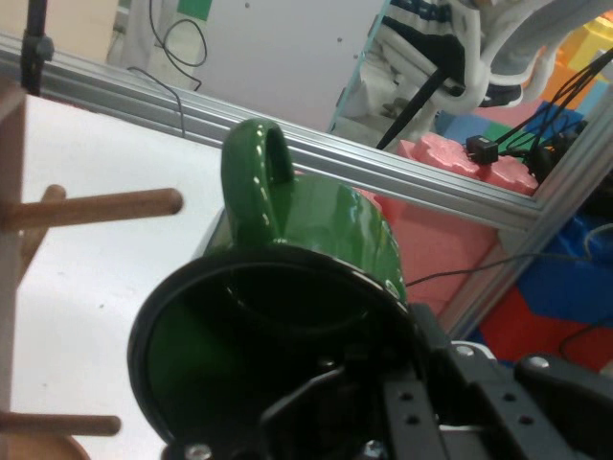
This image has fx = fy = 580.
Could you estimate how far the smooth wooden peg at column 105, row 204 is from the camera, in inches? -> 7.4
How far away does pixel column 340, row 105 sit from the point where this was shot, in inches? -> 50.3
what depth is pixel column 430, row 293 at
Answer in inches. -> 57.6
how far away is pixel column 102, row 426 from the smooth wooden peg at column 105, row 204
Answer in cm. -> 12.2
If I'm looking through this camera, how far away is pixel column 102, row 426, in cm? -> 25.9
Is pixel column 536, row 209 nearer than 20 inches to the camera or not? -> no
